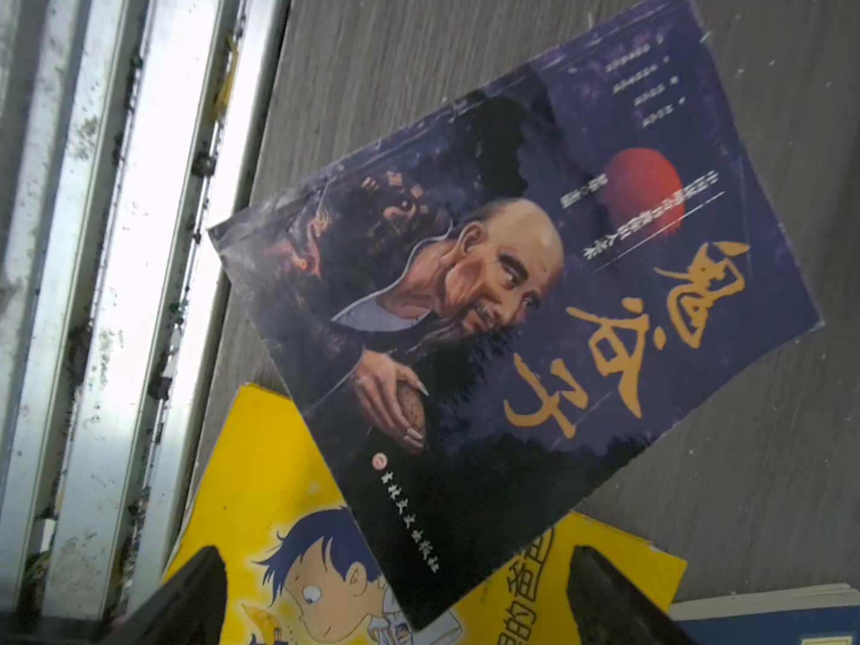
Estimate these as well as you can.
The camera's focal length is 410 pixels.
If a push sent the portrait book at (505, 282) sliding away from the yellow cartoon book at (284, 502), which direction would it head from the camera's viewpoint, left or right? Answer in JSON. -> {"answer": "right"}
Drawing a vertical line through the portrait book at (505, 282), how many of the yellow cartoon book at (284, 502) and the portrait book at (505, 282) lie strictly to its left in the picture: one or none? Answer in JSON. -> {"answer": "one"}
